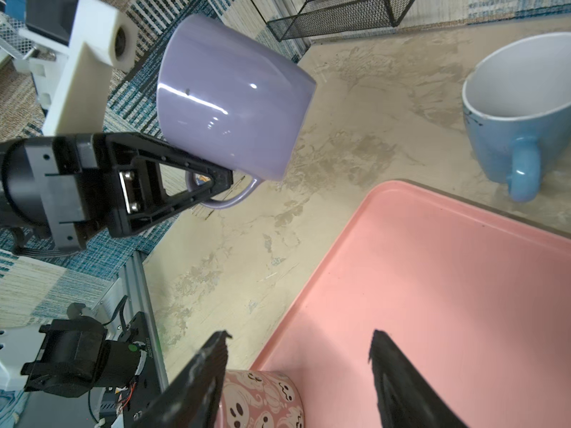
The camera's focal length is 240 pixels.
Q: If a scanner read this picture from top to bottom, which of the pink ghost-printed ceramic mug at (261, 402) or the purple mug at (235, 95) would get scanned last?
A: the pink ghost-printed ceramic mug
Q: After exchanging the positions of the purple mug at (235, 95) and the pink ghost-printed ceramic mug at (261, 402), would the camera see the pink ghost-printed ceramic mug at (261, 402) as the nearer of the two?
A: yes
